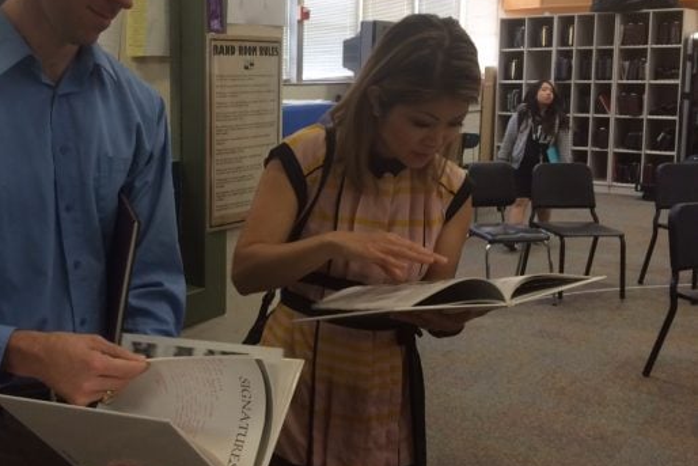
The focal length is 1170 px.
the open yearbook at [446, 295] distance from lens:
152.0 cm
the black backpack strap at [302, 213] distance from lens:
173.5 cm
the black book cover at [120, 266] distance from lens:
148.7 cm
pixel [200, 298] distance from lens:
215.7 cm
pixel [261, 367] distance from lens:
133.5 cm
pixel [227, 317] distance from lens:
226.7 cm
